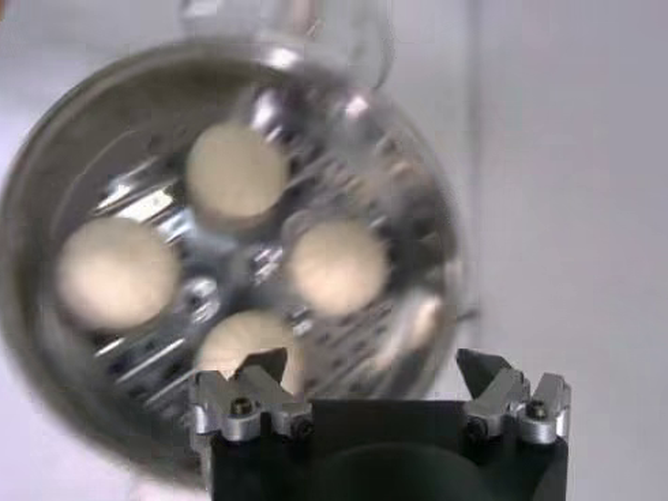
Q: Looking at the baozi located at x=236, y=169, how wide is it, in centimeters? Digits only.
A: 7.6
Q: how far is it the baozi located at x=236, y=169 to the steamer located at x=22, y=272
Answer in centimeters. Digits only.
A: 15.2
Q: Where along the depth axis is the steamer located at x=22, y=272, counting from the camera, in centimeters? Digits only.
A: 26.6
